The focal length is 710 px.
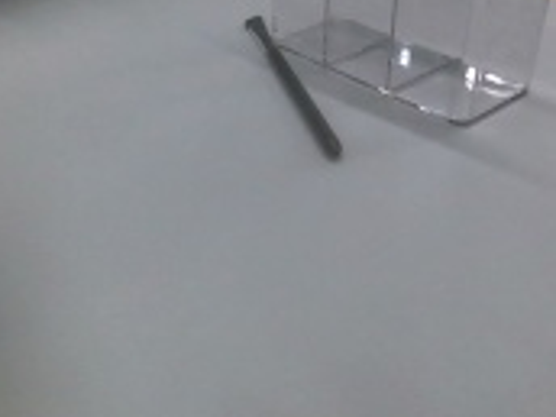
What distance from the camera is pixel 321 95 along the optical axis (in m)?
0.337

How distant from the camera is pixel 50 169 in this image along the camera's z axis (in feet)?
0.933

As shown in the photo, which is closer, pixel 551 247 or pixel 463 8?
pixel 551 247

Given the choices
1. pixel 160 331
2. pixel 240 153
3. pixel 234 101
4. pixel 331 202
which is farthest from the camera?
pixel 234 101

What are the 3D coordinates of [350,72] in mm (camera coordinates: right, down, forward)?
(36, -68, 347)

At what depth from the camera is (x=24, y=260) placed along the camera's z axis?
0.786 feet

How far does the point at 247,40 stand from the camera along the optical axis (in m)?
0.389

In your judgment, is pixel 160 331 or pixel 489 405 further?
pixel 160 331

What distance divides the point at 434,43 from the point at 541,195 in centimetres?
8.0

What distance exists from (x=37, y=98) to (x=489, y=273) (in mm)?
223

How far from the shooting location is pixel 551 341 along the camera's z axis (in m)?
0.213

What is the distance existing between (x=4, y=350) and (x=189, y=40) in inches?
9.03

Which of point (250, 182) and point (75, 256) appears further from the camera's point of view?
point (250, 182)

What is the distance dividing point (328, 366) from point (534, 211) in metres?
0.110

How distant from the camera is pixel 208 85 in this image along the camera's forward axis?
34.5cm

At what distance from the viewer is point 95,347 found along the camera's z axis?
0.685ft

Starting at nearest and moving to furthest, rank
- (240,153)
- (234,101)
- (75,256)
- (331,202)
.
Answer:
(75,256) < (331,202) < (240,153) < (234,101)

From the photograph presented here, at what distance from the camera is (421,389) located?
0.650ft

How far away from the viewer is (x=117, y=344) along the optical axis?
0.210m

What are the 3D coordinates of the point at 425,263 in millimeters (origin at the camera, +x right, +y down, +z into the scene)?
(49, 18, 241)

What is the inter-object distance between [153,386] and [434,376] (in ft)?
0.257

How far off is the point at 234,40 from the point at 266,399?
0.244 metres

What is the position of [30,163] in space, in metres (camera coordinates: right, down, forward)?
(-0.103, -0.019, 0.287)
